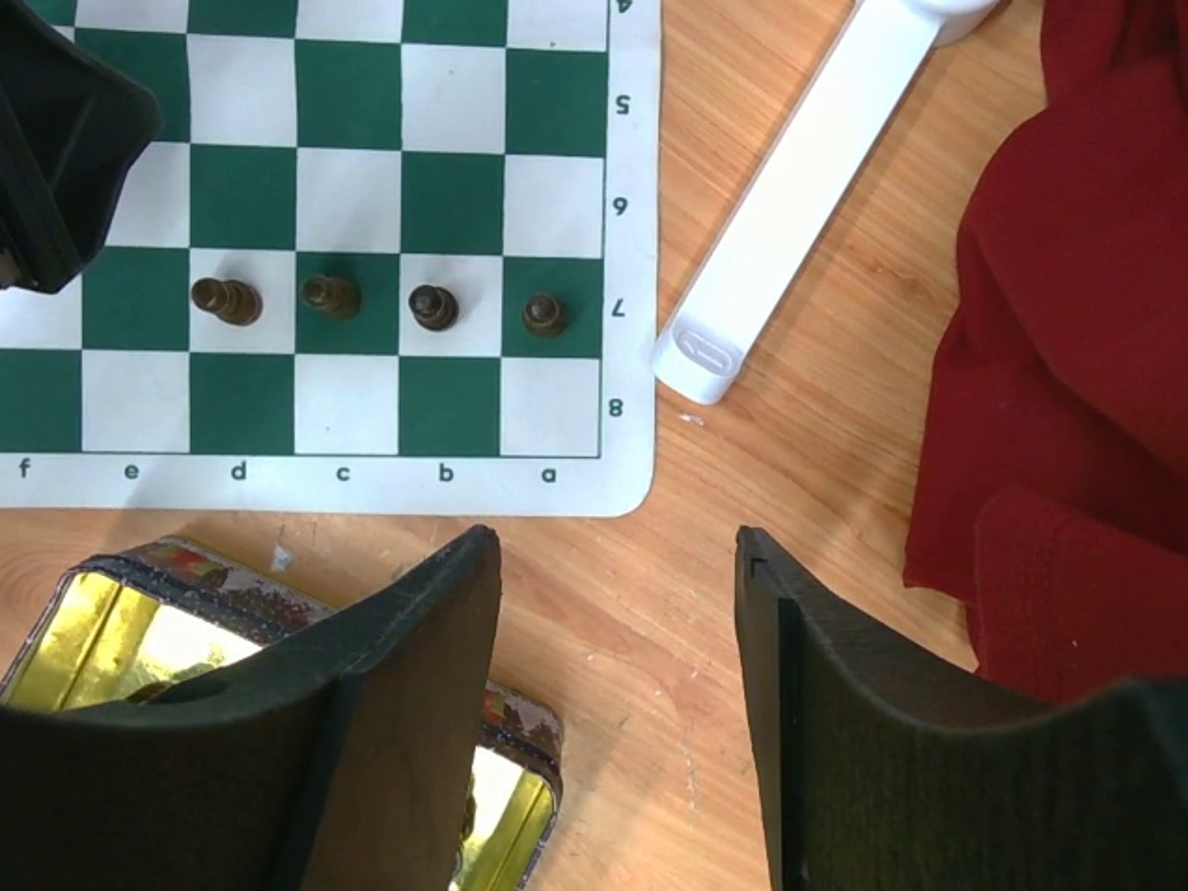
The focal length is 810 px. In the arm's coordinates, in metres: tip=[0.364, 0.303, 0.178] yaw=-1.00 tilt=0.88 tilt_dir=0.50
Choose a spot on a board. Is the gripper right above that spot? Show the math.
Board: at (409, 140)
Going straight down, the gripper lands at: (595, 500)
Offset right in the picture: about -0.068 m
Offset up in the picture: about 0.131 m
Picture right, in the arm's axes = (cos(yaw), sin(yaw)) = (cos(-1.00), sin(-1.00)) = (0.540, -0.841)
Picture up, in the arm's axes = (-sin(yaw), cos(yaw)) = (0.841, 0.540)
Move = offset right * picture right + offset up * picture up = -0.068 * (0.540, -0.841) + 0.131 * (0.841, 0.540) = (0.073, 0.128) m
New position = tip + move = (0.364, 0.303) + (0.073, 0.128) = (0.437, 0.431) m
Distance to move = sqrt(0.073^2 + 0.128^2) = 0.147 m
Lined up (within 0.02 m)? 0.147 >= 0.02, so no
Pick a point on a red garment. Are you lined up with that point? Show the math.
Red garment: at (1179, 504)
Going straight down, the gripper lands at: (595, 500)
Offset right in the picture: about 0.177 m
Offset up in the picture: about 0.003 m
Picture right, in the arm's axes = (cos(yaw), sin(yaw)) = (cos(-1.00), sin(-1.00)) = (0.540, -0.841)
Picture up, in the arm's axes = (-sin(yaw), cos(yaw)) = (0.841, 0.540)
Move = offset right * picture right + offset up * picture up = 0.177 * (0.540, -0.841) + 0.003 * (0.841, 0.540) = (0.098, -0.147) m
New position = tip + move = (0.364, 0.303) + (0.098, -0.147) = (0.462, 0.156) m
Distance to move = sqrt(0.098^2 + (-0.147)^2) = 0.177 m
Lined up (within 0.02 m)? 0.177 >= 0.02, so no
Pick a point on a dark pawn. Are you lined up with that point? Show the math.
Dark pawn: at (431, 302)
Going straight down, the gripper lands at: (595, 500)
Offset right in the picture: about -0.055 m
Offset up in the picture: about 0.068 m
Picture right, in the arm's axes = (cos(yaw), sin(yaw)) = (cos(-1.00), sin(-1.00)) = (0.540, -0.841)
Picture up, in the arm's axes = (-sin(yaw), cos(yaw)) = (0.841, 0.540)
Move = offset right * picture right + offset up * picture up = -0.055 * (0.540, -0.841) + 0.068 * (0.841, 0.540) = (0.027, 0.083) m
New position = tip + move = (0.364, 0.303) + (0.027, 0.083) = (0.391, 0.386) m
Distance to move = sqrt(0.027^2 + 0.083^2) = 0.087 m
Lined up (within 0.02 m)? 0.087 >= 0.02, so no
